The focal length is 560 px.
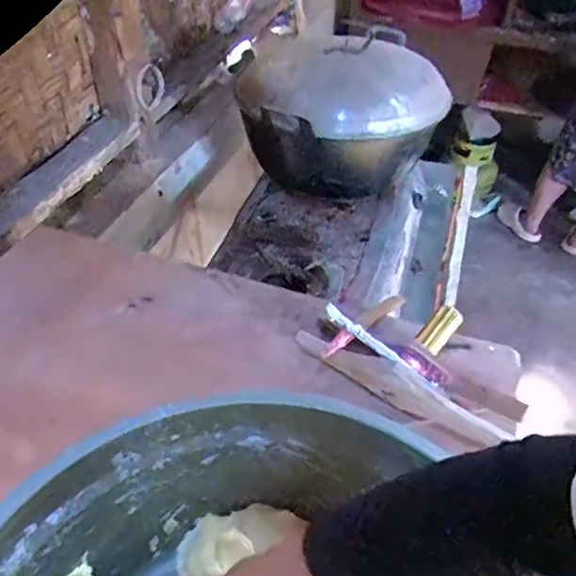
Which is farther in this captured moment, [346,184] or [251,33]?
[251,33]

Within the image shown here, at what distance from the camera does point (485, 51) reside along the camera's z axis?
1720mm

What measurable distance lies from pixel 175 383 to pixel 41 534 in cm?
28.7

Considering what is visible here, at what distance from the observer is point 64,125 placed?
1.058 m

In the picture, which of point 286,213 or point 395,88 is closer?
point 395,88

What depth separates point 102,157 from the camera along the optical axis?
3.552 feet

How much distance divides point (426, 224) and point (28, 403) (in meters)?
0.935

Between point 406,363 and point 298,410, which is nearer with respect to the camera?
point 298,410

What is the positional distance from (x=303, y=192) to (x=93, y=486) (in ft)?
2.664

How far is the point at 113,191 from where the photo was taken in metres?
1.175

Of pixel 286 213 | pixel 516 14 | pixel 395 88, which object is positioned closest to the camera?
pixel 395 88

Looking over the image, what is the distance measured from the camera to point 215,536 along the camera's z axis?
49.0 centimetres

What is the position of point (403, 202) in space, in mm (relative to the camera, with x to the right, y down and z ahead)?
(247, -183, 1206)

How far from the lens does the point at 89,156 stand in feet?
3.448

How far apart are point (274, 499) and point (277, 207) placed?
0.736 meters

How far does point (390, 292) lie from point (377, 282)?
34 millimetres

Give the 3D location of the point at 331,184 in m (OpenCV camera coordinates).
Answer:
(0.087, -0.206, 1.123)

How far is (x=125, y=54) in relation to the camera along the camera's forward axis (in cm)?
104.3

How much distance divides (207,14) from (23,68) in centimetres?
58.9

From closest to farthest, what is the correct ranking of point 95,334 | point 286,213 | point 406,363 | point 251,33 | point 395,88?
point 406,363 < point 95,334 < point 395,88 < point 286,213 < point 251,33

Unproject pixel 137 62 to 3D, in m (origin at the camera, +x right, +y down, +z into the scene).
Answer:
(-0.289, -0.434, 1.083)

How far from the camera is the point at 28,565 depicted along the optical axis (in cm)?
41.1

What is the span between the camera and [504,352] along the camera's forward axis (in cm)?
72.9
